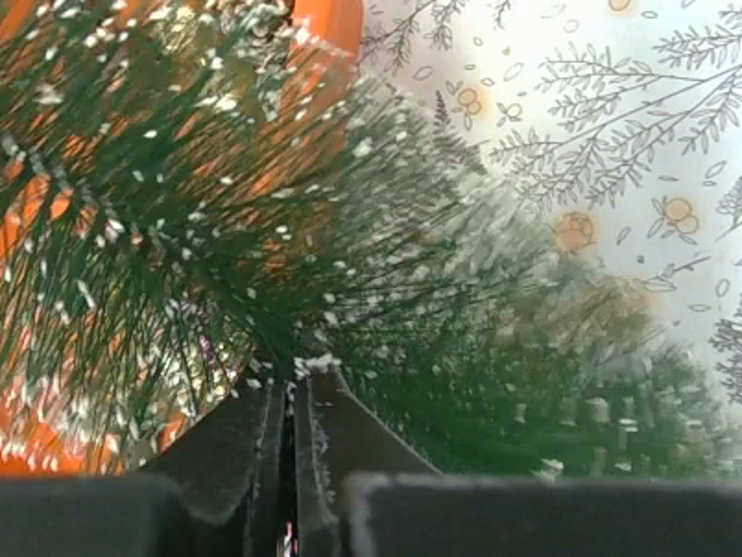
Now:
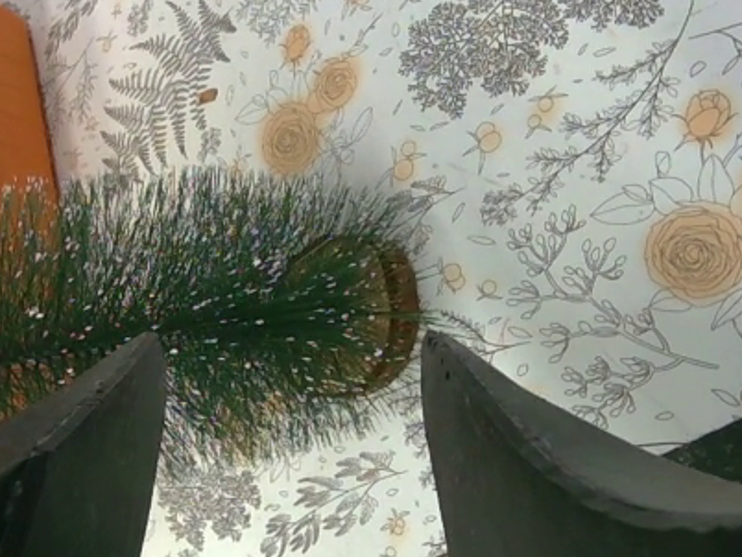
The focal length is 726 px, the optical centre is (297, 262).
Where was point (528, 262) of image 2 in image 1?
out of view
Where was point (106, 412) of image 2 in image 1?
on the gripper
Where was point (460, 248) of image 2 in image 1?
out of view
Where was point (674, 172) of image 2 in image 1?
out of view
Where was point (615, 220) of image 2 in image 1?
out of view
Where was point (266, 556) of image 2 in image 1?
out of view
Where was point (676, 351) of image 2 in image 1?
out of view
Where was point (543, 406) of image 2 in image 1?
on the gripper
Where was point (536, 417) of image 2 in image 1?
on the gripper
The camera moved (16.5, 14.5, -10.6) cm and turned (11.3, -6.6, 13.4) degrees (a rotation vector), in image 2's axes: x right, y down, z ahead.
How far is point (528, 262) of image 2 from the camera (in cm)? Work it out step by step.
Match in image 1: out of view, so can't triangulate
Estimated depth ≈ 33.5 cm
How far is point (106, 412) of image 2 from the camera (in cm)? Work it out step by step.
Match in image 1: it moves with the camera, so can't triangulate
Estimated depth ≈ 10.6 cm
